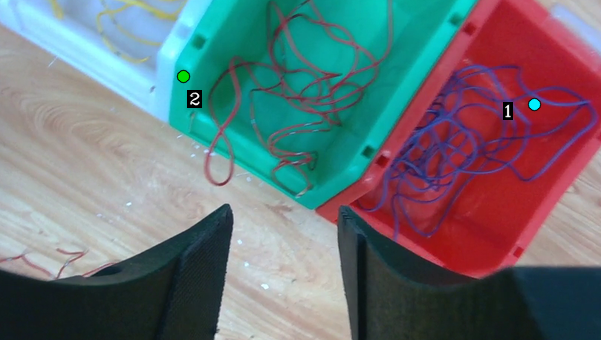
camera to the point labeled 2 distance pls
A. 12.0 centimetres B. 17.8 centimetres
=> B.
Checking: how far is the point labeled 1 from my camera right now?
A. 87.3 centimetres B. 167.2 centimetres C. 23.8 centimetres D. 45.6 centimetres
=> C.
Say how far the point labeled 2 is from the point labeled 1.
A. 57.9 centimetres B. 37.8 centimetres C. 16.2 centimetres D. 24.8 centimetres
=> D.
